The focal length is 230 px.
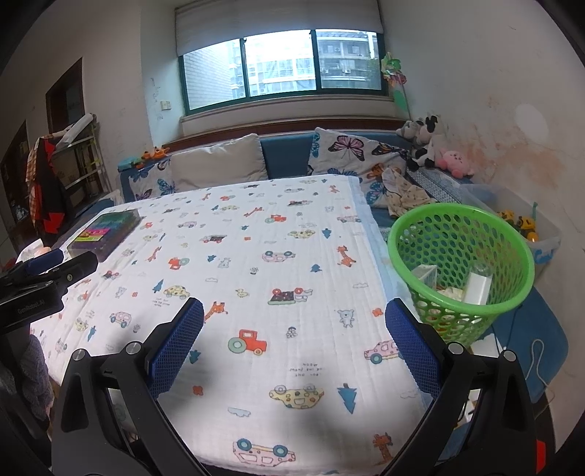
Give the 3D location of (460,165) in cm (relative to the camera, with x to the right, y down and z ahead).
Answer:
(86.9, -37.0, 90.0)

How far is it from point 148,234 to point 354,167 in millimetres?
1073

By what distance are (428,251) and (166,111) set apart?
84.14 inches

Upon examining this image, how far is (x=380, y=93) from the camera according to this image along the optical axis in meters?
1.75

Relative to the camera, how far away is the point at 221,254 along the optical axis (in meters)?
0.38

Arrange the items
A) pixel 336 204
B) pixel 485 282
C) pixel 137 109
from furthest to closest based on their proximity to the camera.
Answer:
pixel 137 109, pixel 336 204, pixel 485 282

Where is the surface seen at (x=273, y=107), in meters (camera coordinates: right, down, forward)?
(-0.182, -1.147, 1.776)

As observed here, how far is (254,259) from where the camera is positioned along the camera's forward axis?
0.36 metres

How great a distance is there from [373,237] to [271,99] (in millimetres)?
1885

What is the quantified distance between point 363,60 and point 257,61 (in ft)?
3.34

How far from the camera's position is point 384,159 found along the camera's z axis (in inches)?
46.43

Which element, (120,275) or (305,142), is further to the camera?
(305,142)

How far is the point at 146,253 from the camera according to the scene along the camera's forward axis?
409 mm

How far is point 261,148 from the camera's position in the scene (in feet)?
4.29

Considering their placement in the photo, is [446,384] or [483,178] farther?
[483,178]

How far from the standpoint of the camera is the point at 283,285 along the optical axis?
305mm

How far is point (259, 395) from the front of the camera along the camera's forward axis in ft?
0.57

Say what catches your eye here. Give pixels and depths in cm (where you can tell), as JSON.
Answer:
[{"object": "green perforated basket", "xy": [460, 256], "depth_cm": 39.3}, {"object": "clear toy bin", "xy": [519, 223]}]
